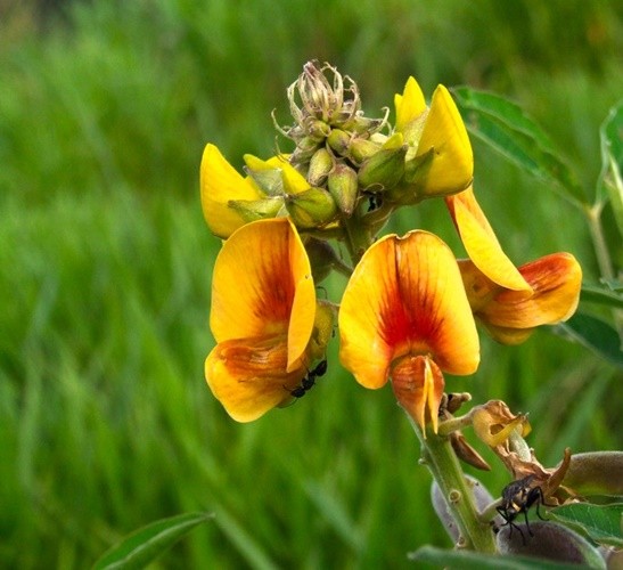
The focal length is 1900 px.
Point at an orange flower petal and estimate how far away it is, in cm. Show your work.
Position in the image: (407, 309)
Opposite edges: (376, 387), (434, 235)
Size in pixels = sqrt((434 - 376)^2 + (387 - 235)^2) = 163 px
Physical size ≈ 2.0 cm
Distance from the camera = focal length * physical size / size in pixels = 1900 * 2.0 / 163 = 23.3 cm
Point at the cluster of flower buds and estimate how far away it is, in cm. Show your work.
Position in the image: (347, 160)
Opposite edges: (206, 194), (466, 132)
Size in pixels = sqrt((466 - 206)^2 + (194 - 132)^2) = 267 px
Physical size ≈ 3.5 cm
Distance from the camera = focal length * physical size / size in pixels = 1900 * 3.5 / 267 = 24.9 cm
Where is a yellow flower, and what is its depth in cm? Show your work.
Position in the image: (262, 318)
Opposite edges: (253, 418), (271, 220)
Size in pixels = sqrt((271 - 253)^2 + (418 - 220)^2) = 199 px
Physical size ≈ 2.6 cm
Distance from the camera = focal length * physical size / size in pixels = 1900 * 2.6 / 199 = 24.8 cm
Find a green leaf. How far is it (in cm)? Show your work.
Position in the image: (517, 139)
Opposite edges: (455, 88), (587, 201)
Size in pixels = sqrt((587 - 455)^2 + (201 - 88)^2) = 174 px
Physical size ≈ 3.0 cm
Distance from the camera = focal length * physical size / size in pixels = 1900 * 3.0 / 174 = 32.8 cm
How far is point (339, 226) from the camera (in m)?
0.252
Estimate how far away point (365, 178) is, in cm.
24.6
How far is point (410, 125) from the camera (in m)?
0.255
